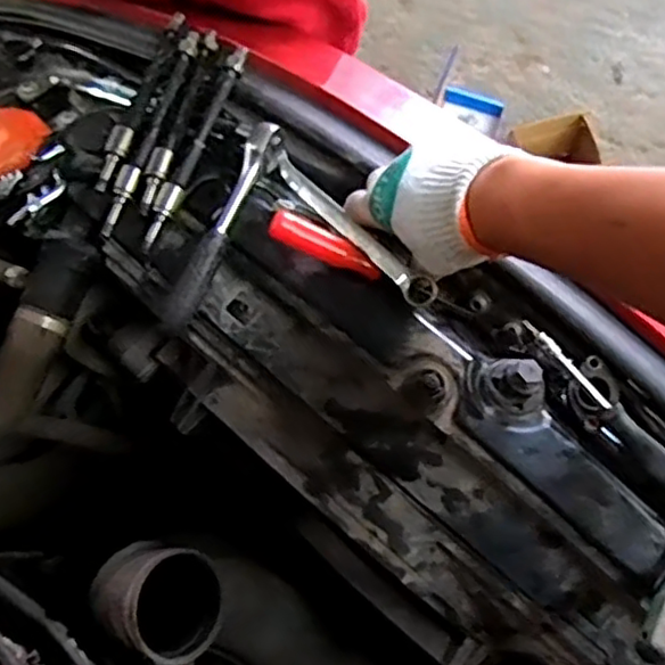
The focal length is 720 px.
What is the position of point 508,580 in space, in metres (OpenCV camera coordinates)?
(0.134, 0.189, 0.534)

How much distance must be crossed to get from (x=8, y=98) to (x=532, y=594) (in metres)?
0.605

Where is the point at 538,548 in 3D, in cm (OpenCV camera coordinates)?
(15.7, 16.4, 53.3)

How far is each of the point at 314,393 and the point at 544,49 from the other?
3.539 feet

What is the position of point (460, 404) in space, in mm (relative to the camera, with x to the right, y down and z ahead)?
(97, 55, 539)

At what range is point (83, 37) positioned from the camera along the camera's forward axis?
66.5 cm

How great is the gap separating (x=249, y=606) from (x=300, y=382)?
0.250 metres

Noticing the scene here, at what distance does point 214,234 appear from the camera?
571 mm

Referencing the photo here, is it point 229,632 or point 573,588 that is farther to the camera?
point 229,632

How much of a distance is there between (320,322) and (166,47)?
0.880 feet

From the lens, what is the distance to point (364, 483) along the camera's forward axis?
554 millimetres

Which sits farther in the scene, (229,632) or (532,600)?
(229,632)

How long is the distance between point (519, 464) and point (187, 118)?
1.259 ft

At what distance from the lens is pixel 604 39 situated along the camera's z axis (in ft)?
4.487

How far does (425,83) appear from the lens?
140.8cm

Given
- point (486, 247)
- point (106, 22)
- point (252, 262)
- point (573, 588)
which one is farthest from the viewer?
point (106, 22)

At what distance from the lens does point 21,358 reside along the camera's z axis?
0.621 m

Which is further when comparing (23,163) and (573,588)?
(23,163)

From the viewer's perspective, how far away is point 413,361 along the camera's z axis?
549 millimetres

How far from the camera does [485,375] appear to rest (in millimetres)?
552

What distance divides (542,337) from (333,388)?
6.57 inches

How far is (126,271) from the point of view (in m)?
0.621

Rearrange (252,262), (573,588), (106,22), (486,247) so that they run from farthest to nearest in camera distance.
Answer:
(106,22), (252,262), (573,588), (486,247)
